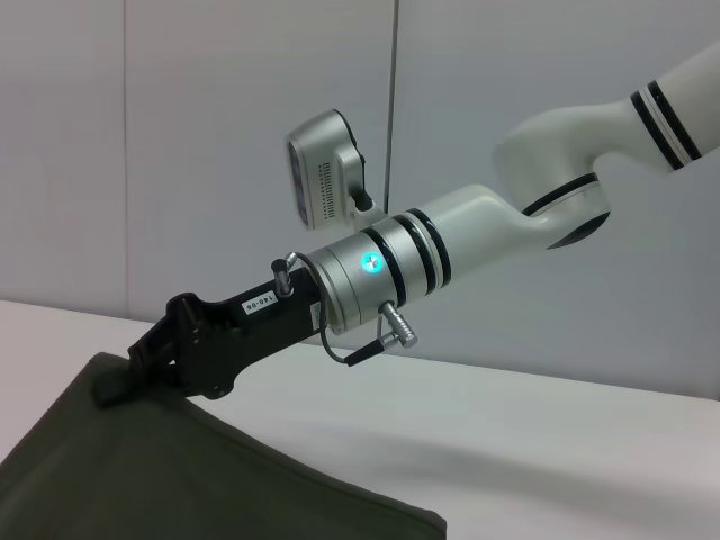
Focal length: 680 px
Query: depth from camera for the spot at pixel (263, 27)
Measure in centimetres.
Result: 86.7 cm
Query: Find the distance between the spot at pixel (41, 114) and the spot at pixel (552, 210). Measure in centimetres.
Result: 79.8 cm
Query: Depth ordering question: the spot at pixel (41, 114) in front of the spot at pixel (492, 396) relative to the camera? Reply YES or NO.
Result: NO
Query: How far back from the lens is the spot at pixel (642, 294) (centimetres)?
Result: 77.9 cm
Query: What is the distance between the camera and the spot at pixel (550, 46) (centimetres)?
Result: 76.8 cm
